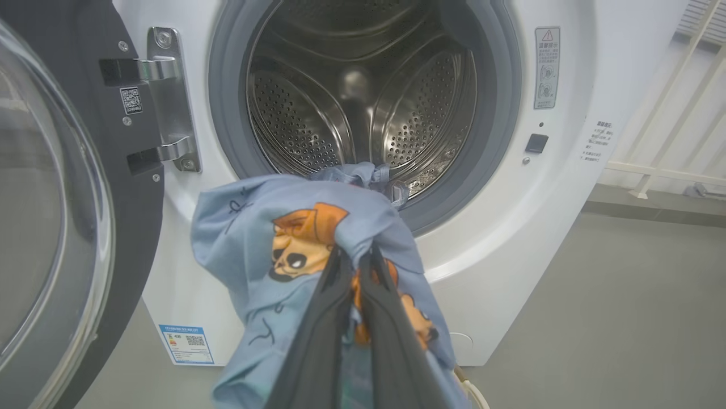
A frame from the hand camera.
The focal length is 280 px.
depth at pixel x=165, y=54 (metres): 0.258
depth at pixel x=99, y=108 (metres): 0.205
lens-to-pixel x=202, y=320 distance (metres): 0.441
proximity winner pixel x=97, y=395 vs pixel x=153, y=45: pixel x=153, y=45
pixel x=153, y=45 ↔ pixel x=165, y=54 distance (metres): 0.011
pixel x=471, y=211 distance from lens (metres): 0.366
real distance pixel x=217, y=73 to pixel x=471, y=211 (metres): 0.331
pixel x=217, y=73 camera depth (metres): 0.274
